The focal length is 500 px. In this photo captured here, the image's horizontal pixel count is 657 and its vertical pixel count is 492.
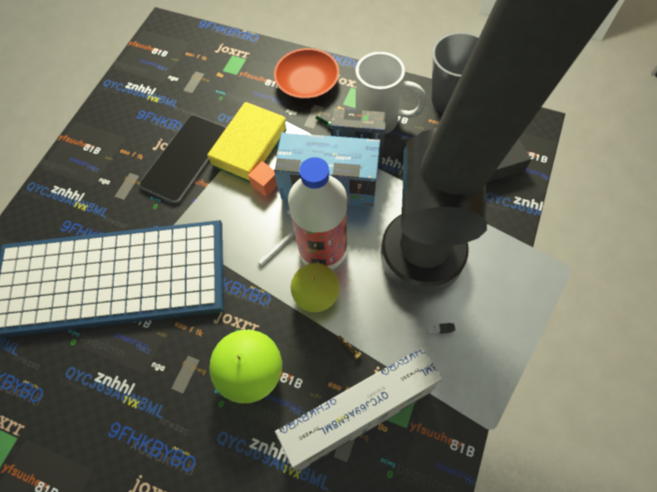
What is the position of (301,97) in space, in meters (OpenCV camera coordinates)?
(-0.041, -0.227, 0.768)

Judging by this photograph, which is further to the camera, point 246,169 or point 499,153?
point 246,169

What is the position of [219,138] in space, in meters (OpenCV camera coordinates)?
(-0.158, -0.155, 0.729)

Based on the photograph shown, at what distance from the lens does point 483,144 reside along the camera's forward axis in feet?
1.30

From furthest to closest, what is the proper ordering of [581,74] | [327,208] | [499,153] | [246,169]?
1. [581,74]
2. [246,169]
3. [327,208]
4. [499,153]

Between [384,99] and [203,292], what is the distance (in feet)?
1.16

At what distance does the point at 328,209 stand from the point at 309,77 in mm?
356

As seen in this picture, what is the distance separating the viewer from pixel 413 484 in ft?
1.82

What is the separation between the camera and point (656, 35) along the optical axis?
1951 millimetres

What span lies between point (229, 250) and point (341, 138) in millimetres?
213

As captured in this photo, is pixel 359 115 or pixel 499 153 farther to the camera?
pixel 359 115

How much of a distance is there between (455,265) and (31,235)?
0.58 meters

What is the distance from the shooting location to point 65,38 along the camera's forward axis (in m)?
2.06

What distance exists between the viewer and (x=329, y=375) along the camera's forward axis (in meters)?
0.61

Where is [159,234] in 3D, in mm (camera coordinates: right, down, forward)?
(-228, -16, 681)

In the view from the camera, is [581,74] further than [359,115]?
Yes

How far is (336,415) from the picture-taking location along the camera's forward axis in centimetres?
50.0

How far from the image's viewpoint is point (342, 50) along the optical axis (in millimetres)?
1977

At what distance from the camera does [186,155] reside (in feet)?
2.45

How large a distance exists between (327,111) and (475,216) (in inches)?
15.16

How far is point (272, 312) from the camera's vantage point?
0.65m

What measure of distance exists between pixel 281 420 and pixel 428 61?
66.30 inches

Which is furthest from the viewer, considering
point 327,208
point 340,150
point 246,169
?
point 246,169
